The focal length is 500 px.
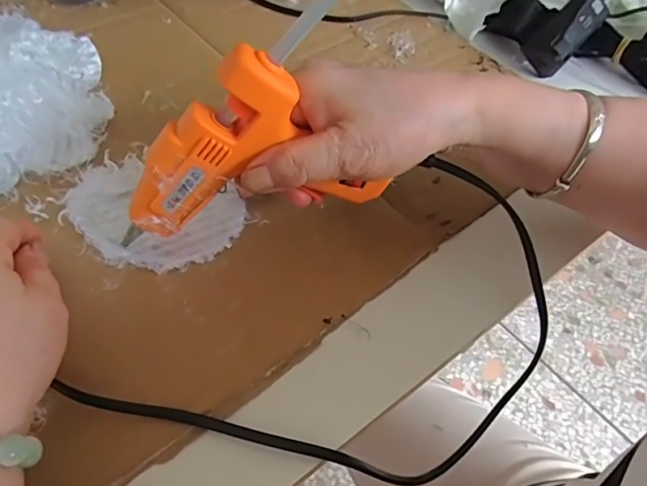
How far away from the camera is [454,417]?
1.472 feet

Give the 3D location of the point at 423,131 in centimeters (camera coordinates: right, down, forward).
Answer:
(4.8, -5.4, 24.3)

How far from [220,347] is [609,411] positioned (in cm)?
110.6

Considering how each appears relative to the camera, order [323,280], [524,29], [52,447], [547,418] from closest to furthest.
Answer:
1. [52,447]
2. [323,280]
3. [524,29]
4. [547,418]

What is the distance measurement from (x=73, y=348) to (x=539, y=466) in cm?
37.6

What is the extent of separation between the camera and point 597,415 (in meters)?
1.079

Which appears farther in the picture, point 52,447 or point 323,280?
point 323,280

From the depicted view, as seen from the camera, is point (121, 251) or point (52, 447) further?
point (121, 251)

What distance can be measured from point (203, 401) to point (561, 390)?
1068 millimetres

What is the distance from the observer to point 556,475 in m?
0.419

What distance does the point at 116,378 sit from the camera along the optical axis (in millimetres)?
246

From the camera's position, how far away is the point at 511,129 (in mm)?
257

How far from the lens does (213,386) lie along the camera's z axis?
0.819 feet

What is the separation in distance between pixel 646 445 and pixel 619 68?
355 millimetres

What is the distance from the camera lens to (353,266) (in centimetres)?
30.0

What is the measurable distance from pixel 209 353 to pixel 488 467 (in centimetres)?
27.6

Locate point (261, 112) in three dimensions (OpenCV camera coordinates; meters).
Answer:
(-0.029, -0.060, 0.232)

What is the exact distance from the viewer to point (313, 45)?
431 mm

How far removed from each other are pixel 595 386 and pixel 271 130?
114.5 cm

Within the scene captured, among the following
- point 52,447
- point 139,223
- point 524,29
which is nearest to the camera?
point 52,447

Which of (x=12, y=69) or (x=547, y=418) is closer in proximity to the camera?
(x=12, y=69)

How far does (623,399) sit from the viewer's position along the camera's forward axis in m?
1.106

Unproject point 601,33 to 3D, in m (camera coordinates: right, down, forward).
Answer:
(0.244, -0.184, 0.443)
